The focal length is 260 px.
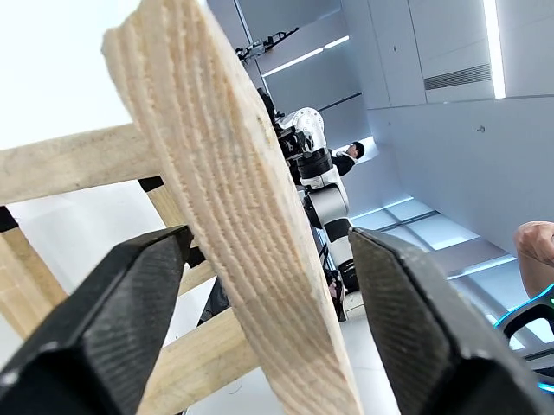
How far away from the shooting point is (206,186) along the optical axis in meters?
0.07

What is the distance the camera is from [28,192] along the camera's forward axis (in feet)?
0.42

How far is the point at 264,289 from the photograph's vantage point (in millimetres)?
83

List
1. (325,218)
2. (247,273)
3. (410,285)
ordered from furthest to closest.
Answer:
(325,218) → (247,273) → (410,285)

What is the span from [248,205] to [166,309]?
0.04 metres

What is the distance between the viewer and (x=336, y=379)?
0.09 metres

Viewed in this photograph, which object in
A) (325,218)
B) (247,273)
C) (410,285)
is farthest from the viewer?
(325,218)

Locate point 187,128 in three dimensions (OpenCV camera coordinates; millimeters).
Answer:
(-24, -24, 69)

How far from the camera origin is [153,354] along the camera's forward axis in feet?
0.24

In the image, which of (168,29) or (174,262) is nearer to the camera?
(168,29)

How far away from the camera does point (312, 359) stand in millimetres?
92

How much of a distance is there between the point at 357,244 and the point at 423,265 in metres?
0.03

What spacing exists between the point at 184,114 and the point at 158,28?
20 mm

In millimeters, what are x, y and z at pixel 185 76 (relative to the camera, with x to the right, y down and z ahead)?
(-23, -36, 65)

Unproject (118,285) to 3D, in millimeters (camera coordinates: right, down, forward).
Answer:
(-36, 14, 59)

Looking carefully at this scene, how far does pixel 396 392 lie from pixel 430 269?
1.34 inches

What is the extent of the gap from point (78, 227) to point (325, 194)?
1.136 feet

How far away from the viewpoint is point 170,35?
0.206ft

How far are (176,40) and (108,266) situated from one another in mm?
58

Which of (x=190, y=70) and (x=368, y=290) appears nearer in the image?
(x=190, y=70)

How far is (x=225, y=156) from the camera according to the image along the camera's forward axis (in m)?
0.07

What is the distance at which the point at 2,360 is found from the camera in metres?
0.17

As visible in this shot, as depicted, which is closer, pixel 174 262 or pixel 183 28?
pixel 183 28
